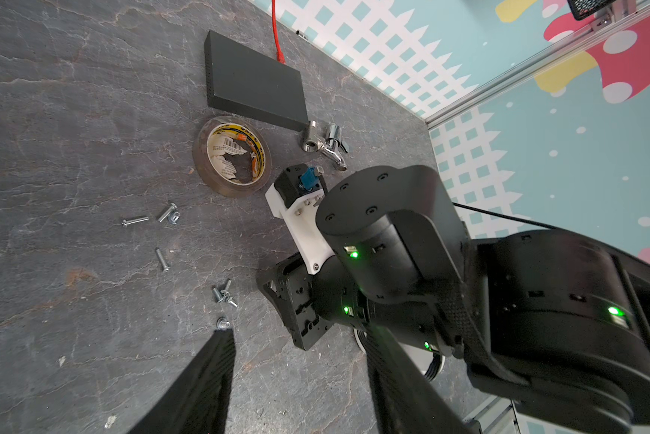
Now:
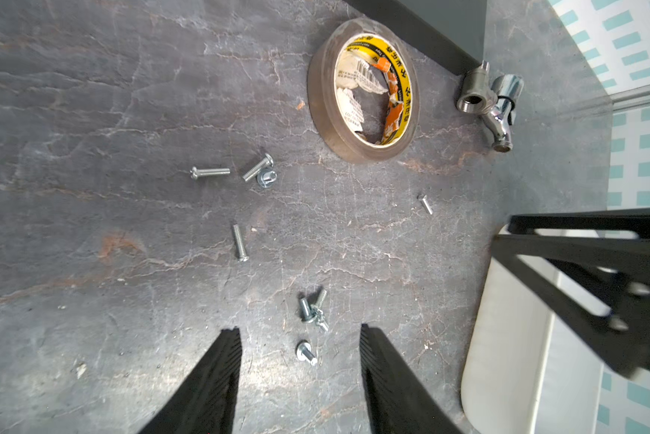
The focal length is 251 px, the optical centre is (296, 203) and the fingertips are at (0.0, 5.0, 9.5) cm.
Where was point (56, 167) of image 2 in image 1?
[33, 237]
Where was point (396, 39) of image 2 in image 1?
[249, 121]
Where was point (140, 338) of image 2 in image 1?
[101, 333]
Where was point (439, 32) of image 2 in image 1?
[273, 113]
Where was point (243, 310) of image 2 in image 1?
[172, 303]
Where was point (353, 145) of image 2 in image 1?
[231, 187]
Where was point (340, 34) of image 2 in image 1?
[205, 128]
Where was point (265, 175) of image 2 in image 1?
[174, 216]
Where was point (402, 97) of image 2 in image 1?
[258, 153]
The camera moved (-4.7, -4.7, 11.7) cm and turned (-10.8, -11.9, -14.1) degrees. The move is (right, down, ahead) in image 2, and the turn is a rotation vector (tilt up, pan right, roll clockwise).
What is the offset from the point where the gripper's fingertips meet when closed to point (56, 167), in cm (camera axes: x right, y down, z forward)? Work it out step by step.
In image 1: (33, 237)
Lens distortion: small
Corrected for the turn = (33, 237) rotated by (10.8, 11.9, 14.1) degrees = (126, 139)
Parallax in x = 126 - 56 = 70 px
Pixels from centre = 126 - 296 = -170 px
Depth = (focal length * move right - pixels from centre * move ahead) / parallax = (251 * (-4.7) - (-170) * 11.7) / 70 = (-1179.7 - (-1989)) / 70 = 809.3 / 70 = 11.6 cm
Right of the camera ~ -11.2 cm
Down from the camera ~ -1.5 cm
From the fingertips = (right, down, depth) - fingertips = (-11.2, -1.5, 11.6) - (0.0, 5.0, 9.5) = (-11.2, -6.5, 2.1) cm
If I closed now, would that point be between the fingertips? no
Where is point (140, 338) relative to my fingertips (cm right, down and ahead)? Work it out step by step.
In image 1: (101, 333)
Lens distortion: small
Corrected for the turn = (101, 333) rotated by (10.8, 11.9, 14.1) degrees = (166, 231)
Parallax in y = 231 - 338 = -107 px
Pixels from centre = 231 - 203 = 28 px
Depth = (focal length * move down - pixels from centre * move ahead) / parallax = (251 * (-4.7) - 28 * 11.7) / (-107) = (-1179.7 - 327.6) / (-107) = -1507.3 / (-107) = 14.1 cm
Right of the camera ~ -8.8 cm
Down from the camera ~ 7.1 cm
From the fingertips = (right, down, depth) - fingertips = (-8.8, 7.1, 14.1) - (0.0, 5.0, 9.5) = (-8.8, 2.1, 4.6) cm
If I closed now, would that point be between the fingertips? no
